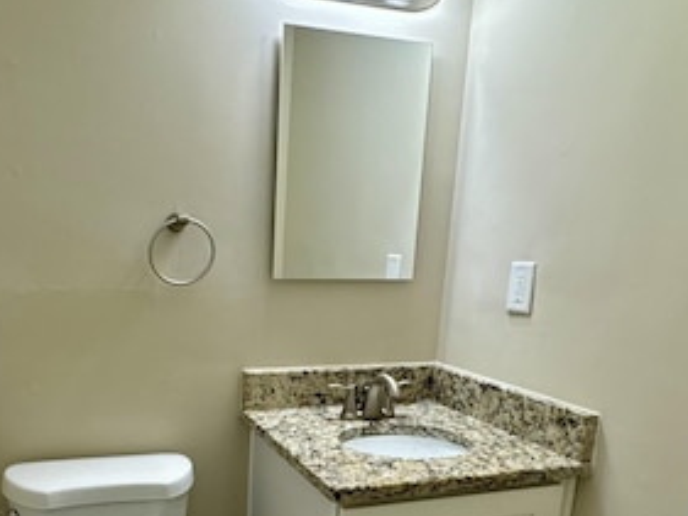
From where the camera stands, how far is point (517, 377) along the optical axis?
5.33 feet

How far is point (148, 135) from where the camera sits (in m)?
1.54

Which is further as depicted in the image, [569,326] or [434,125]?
[434,125]

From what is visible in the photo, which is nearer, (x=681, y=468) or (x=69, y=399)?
(x=681, y=468)

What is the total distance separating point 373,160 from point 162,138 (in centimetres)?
55

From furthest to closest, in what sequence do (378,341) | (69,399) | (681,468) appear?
1. (378,341)
2. (69,399)
3. (681,468)

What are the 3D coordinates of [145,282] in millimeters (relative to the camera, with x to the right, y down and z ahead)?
(-487, 62, 1543)

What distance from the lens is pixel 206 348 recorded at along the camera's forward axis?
63.5 inches

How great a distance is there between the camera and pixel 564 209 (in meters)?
1.54

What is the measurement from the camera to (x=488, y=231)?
69.6 inches

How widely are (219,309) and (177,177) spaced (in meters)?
0.34

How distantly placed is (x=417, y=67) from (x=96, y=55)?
0.80 m

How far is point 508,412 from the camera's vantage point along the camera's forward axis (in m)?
1.62

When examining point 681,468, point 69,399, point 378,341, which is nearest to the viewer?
point 681,468

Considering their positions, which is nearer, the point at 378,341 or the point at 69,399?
the point at 69,399

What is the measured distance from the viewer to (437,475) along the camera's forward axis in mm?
1257

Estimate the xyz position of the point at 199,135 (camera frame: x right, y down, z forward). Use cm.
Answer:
(-35, -28, 159)

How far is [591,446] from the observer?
1.42 m

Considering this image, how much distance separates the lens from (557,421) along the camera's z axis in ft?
4.87

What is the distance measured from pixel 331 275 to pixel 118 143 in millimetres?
627

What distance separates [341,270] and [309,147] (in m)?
0.32

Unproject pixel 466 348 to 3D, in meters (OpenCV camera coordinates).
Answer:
(0.32, 0.26, 1.80)

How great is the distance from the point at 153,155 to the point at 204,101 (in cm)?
18
